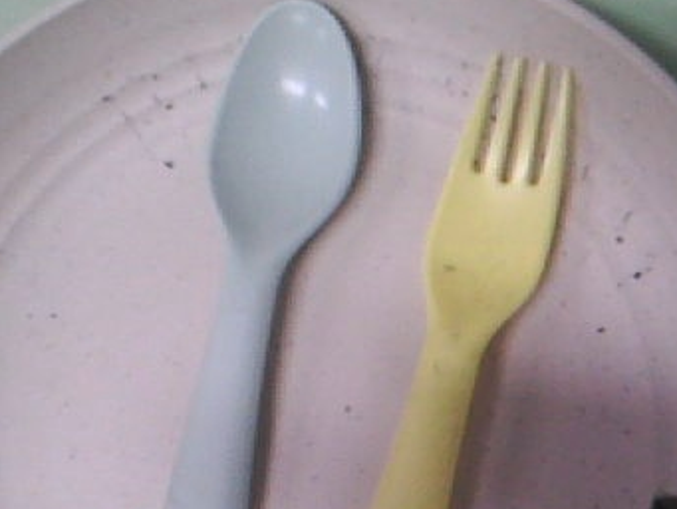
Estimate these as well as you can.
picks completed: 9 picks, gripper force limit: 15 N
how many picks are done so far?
9 picks have been completed.
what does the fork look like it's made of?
Plastic, by the look of it
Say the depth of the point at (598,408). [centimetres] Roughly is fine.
20 cm
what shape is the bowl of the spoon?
Oval, narrowing toward the handle
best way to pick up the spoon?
Grip it across the handle
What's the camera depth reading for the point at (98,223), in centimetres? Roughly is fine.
22 cm
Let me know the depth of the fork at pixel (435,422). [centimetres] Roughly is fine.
19 cm
